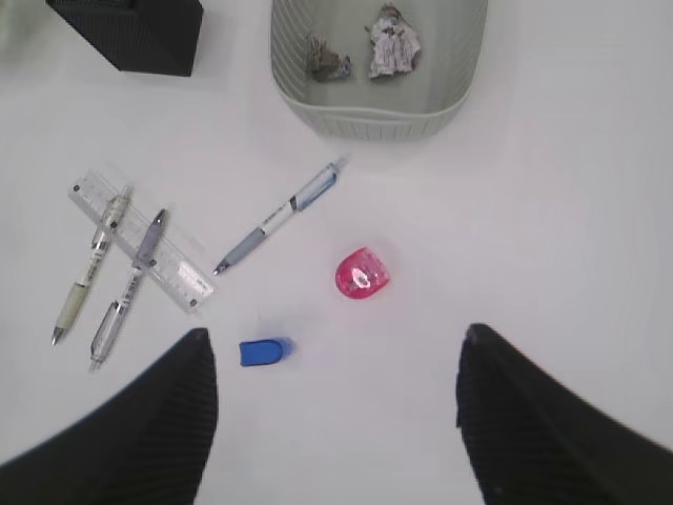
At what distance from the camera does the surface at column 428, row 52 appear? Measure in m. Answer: 0.461 m
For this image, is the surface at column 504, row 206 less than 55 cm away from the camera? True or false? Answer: true
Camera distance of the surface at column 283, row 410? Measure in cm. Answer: 42.3 cm
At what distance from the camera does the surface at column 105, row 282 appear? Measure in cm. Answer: 45.3 cm
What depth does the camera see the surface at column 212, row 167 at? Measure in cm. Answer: 46.4 cm
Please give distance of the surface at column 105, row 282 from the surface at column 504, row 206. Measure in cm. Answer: 34.9 cm
